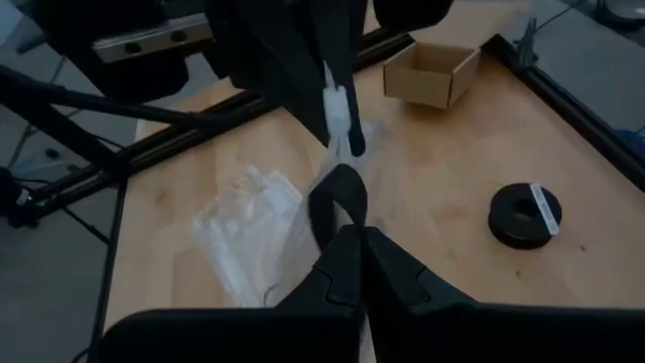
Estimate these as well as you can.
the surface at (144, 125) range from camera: 74.1 cm.
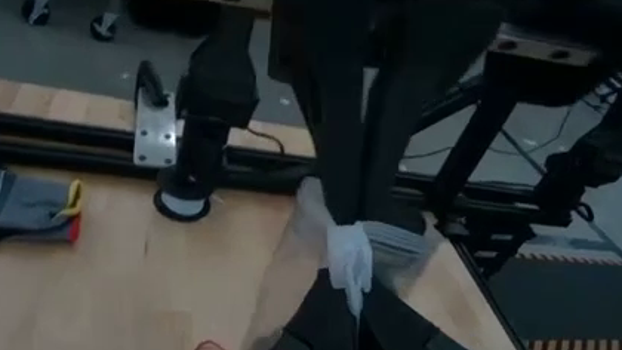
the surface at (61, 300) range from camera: 41.7 cm.
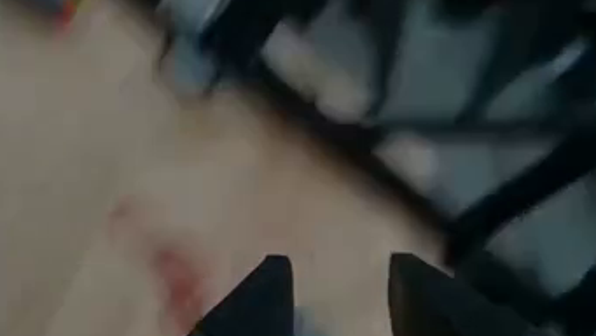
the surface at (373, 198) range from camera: 66.0 cm.
